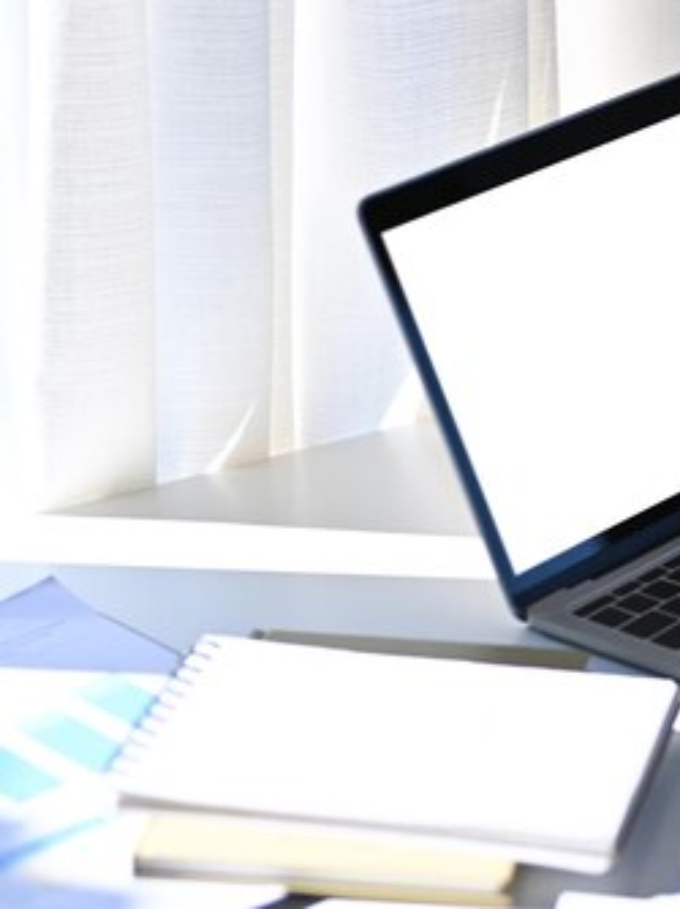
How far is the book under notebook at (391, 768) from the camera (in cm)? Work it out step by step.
Opposite edges: (138, 722), (648, 779)
Real span ≈ 23.9 cm
Apparent span = √((648 - 138)² + (779 - 722)²) = 513 px
Focal length ≈ 3780 px
Depth = focal length × real span / apparent span = 3780 × 23.9 / 513 = 176.1 cm
